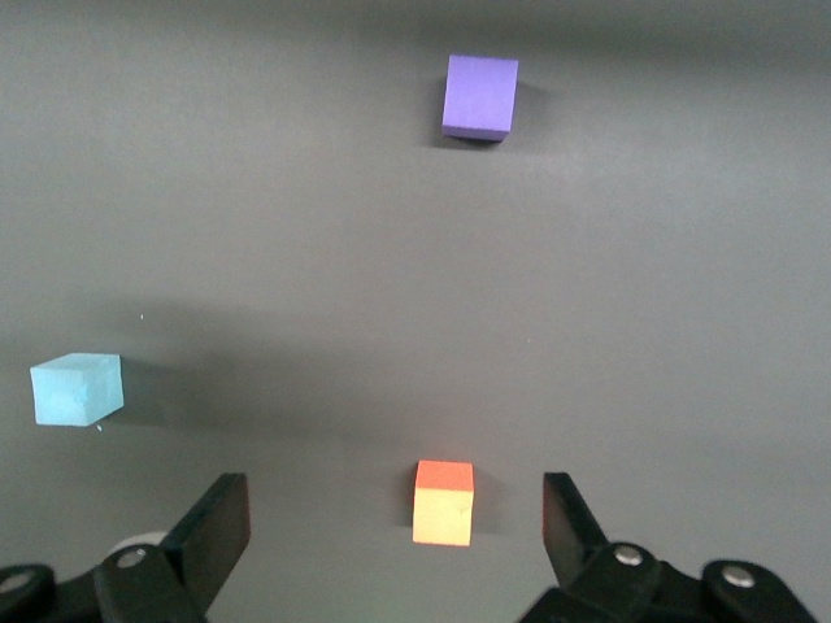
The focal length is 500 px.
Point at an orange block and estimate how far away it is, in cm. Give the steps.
Pixel: (443, 509)
Edge pixels: (440, 544), (446, 463)
Apparent size = sqrt((446 - 440)^2 + (544 - 463)^2) = 81 px
Actual size: about 8.3 cm
Depth = focal length * actual size / apparent size = 500 * 8.3 / 81 = 51.2 cm
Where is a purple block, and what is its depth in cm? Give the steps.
Pixel: (481, 91)
Edge pixels: (445, 94), (513, 101)
Apparent size = sqrt((513 - 445)^2 + (101 - 94)^2) = 68 px
Actual size: about 6.0 cm
Depth = focal length * actual size / apparent size = 500 * 6.0 / 68 = 44.1 cm
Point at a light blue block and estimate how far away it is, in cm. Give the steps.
Pixel: (75, 386)
Edge pixels: (77, 353), (77, 425)
Apparent size = 425 - 353 = 72 px
Actual size: about 8.2 cm
Depth = focal length * actual size / apparent size = 500 * 8.2 / 72 = 56.9 cm
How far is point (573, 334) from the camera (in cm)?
52.8
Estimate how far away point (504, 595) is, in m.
0.591
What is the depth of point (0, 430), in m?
0.600
